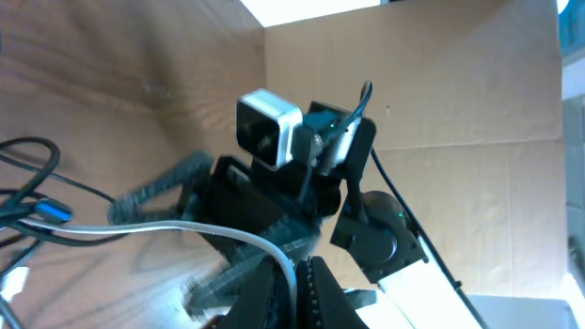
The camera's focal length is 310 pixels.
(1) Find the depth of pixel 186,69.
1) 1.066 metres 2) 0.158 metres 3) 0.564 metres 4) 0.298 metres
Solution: 3
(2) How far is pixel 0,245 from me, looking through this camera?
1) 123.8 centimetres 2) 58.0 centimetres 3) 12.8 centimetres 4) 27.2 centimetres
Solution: 4
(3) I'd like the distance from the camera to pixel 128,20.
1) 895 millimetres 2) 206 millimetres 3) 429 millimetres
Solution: 3
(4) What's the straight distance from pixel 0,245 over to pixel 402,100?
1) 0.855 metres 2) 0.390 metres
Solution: 1
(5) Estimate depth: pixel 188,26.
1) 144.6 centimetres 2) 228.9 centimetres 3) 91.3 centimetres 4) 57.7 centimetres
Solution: 4
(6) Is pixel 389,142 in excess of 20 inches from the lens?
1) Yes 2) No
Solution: 1
